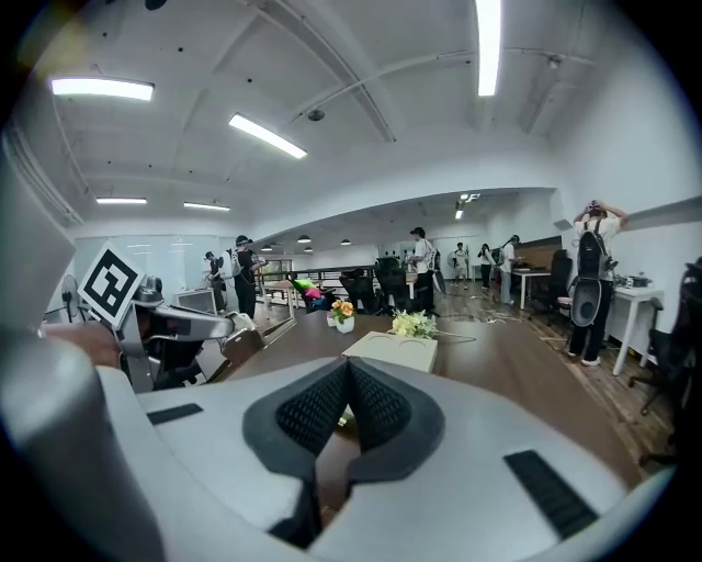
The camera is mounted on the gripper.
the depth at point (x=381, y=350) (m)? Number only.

0.452

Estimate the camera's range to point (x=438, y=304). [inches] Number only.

137.6

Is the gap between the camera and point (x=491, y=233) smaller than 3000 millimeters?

No.

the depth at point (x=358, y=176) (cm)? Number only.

297.1

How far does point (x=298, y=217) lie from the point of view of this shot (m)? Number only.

3.843

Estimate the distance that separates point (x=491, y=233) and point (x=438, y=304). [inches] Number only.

129.7

